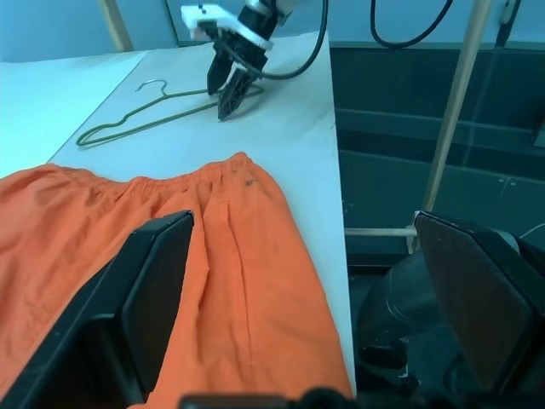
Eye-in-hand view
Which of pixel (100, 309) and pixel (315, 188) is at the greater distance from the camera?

Pixel (315, 188)

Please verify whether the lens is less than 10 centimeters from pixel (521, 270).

Yes

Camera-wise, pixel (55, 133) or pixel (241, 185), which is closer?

Pixel (241, 185)

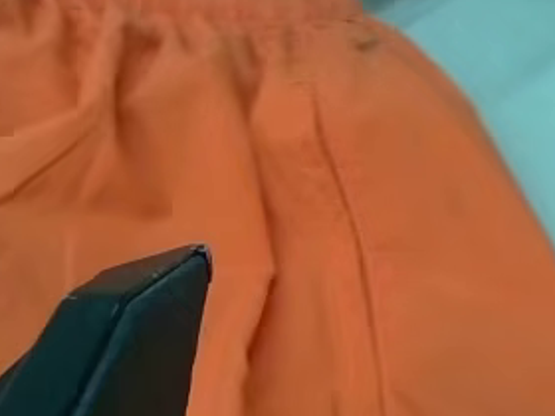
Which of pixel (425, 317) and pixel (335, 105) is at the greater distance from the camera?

Pixel (335, 105)

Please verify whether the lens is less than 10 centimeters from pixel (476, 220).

No

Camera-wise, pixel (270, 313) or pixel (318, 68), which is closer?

Pixel (270, 313)

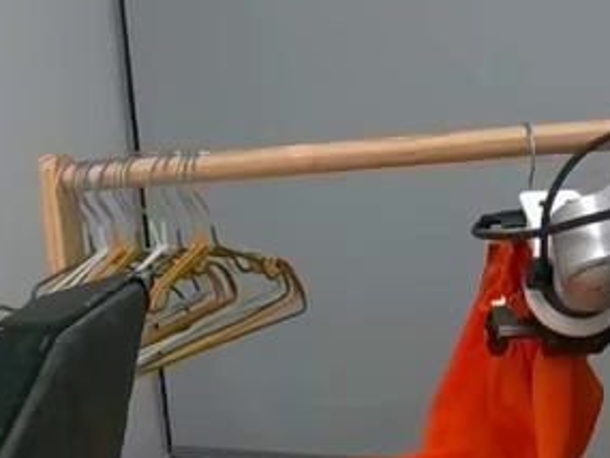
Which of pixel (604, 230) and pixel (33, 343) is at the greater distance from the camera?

Pixel (604, 230)

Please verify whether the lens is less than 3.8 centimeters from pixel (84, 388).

No

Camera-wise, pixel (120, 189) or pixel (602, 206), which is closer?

Pixel (602, 206)

